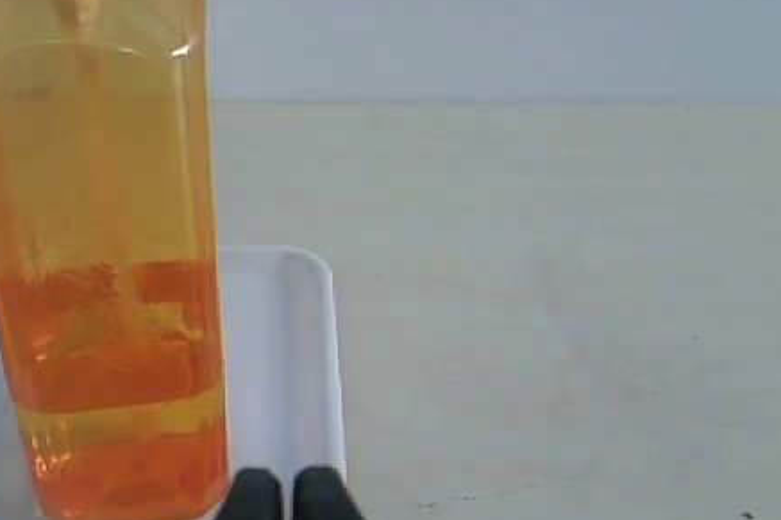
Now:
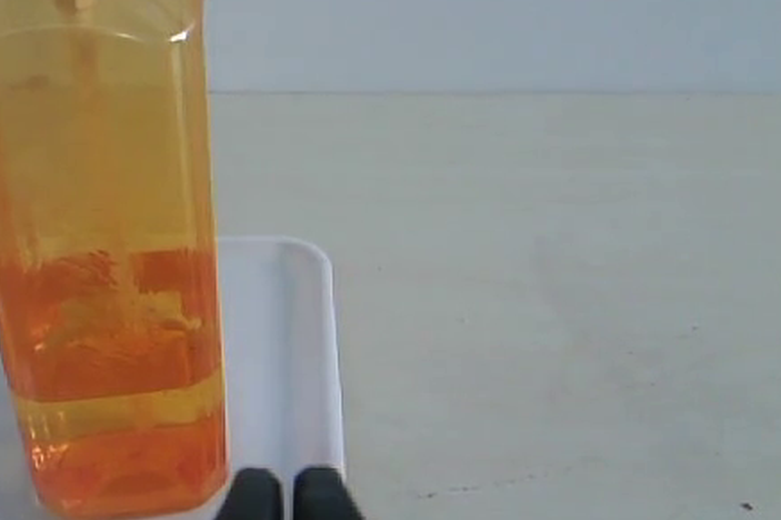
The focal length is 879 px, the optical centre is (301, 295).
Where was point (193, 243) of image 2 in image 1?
[195, 254]
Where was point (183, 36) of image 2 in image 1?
[185, 51]
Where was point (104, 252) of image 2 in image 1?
[106, 265]
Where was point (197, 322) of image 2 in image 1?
[198, 332]
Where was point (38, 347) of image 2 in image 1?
[40, 358]
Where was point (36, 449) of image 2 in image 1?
[38, 459]
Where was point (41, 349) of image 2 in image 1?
[44, 360]
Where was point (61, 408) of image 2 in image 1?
[63, 418]
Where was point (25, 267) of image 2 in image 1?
[28, 278]
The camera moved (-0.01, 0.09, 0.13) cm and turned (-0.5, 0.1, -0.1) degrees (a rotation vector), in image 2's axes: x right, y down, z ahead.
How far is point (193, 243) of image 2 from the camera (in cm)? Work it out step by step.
Match in image 1: (195, 254)
Lens distortion: small
Without the rotation = (195, 254) rotated by (0.5, -0.1, 0.1) degrees = (193, 246)
Shift in y = 246 - 243 = 3 px, too small to triangulate
Estimated depth ≈ 27.6 cm
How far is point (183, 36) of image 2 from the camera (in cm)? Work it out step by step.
Match in image 1: (185, 51)
Lens distortion: small
Without the rotation = (185, 51) rotated by (0.5, -0.1, 0.1) degrees = (184, 42)
Shift in y = 42 - 36 = 6 px, too small to triangulate
Estimated depth ≈ 24.1 cm
